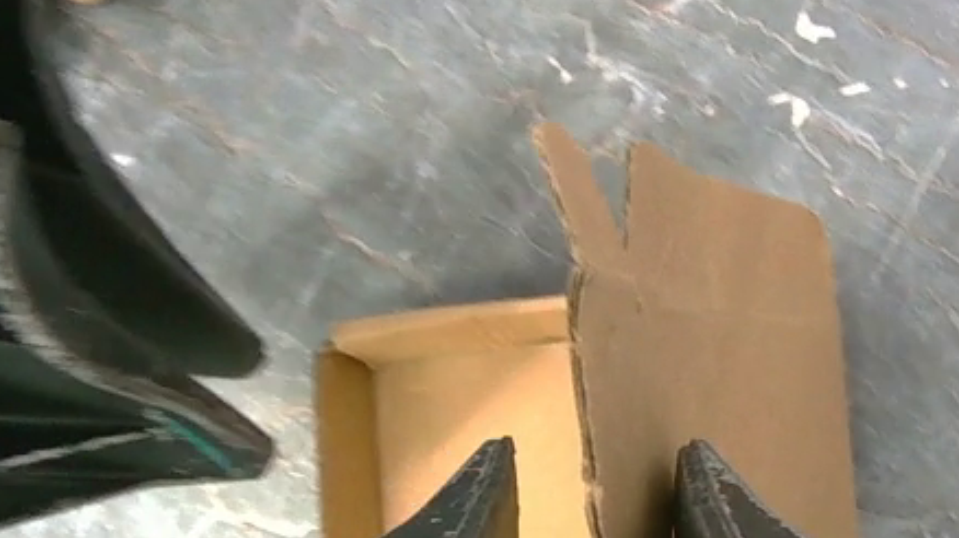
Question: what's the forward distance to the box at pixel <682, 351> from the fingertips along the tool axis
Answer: 2.6 centimeters

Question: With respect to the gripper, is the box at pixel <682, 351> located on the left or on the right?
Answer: Right

